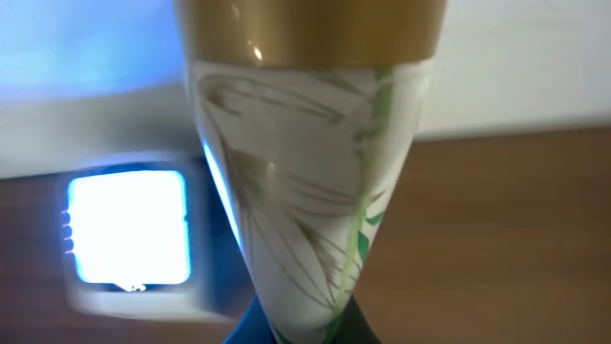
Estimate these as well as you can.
**Depth order question: does the point at (94, 233) come after the point at (480, 206) going away from the camera?**
no

**Give the depth of the point at (486, 110) relative to the camera. Tell me briefly.**
I'd say 241 mm.

**How far would I have to move to get from the point at (508, 63) to the point at (537, 181) in a straight line? Tell me briefly.**
Straight line: 98 mm.

**I'd like to know the distance between the point at (477, 308) and the point at (486, 110). Tell me briefly.**
Roughly 147 mm.

